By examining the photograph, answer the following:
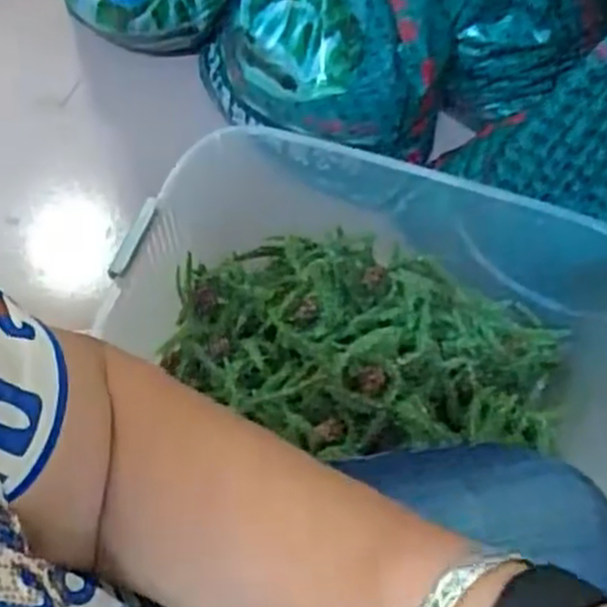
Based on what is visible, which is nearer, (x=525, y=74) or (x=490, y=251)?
(x=490, y=251)

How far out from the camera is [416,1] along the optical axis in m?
0.913

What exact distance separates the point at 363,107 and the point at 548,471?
1.818 ft

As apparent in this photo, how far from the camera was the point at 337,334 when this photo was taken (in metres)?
0.815

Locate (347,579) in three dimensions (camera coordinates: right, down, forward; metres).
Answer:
(0.013, 0.090, 0.276)

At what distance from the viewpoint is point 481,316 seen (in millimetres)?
897

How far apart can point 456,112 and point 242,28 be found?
31.3 centimetres

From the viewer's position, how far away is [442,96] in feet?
3.427

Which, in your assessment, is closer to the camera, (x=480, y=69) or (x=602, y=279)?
(x=602, y=279)

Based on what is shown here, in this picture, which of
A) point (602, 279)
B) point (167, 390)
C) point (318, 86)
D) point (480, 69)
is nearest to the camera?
point (167, 390)

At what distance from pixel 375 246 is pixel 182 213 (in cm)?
37.4

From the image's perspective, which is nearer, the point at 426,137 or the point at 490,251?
the point at 490,251

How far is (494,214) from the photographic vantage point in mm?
830

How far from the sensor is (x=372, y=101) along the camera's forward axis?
0.913m

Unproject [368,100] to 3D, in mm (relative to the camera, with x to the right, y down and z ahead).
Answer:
(71, -234, 911)

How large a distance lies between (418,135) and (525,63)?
0.157 m

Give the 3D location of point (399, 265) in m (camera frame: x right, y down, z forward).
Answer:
(0.099, -0.043, 0.874)

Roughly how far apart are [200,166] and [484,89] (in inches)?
14.98

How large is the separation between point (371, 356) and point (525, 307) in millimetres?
212

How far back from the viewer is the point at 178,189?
111.6 centimetres

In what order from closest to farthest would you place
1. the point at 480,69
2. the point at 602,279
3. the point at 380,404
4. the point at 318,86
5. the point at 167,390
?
the point at 167,390 → the point at 380,404 → the point at 602,279 → the point at 318,86 → the point at 480,69

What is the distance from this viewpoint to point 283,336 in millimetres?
824

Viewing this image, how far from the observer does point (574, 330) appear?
2.790 feet
